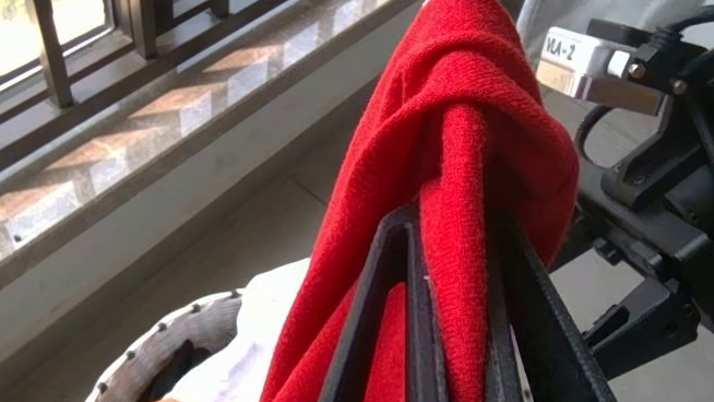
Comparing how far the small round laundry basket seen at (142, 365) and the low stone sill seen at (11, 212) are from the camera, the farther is the low stone sill.
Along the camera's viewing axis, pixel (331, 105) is 1.29 m out.
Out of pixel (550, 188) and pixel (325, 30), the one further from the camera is pixel (325, 30).
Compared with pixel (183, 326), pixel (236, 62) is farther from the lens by 0.32 m.
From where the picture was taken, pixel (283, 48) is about 1.09 m away.
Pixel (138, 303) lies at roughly 1.10 m from the camera.
